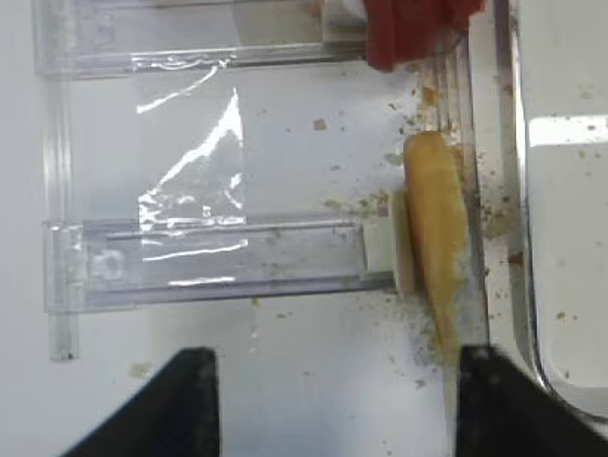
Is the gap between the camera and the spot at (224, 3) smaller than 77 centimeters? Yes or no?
Yes
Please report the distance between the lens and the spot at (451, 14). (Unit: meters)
Approx. 0.276 meters
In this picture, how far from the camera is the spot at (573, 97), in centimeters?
Approx. 31.3 centimeters
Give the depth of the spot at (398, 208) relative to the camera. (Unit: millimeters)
Approx. 267 millimeters
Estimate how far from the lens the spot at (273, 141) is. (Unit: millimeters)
Approx. 318 millimeters
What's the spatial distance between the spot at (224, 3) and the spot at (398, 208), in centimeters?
Approx. 12.7 centimeters
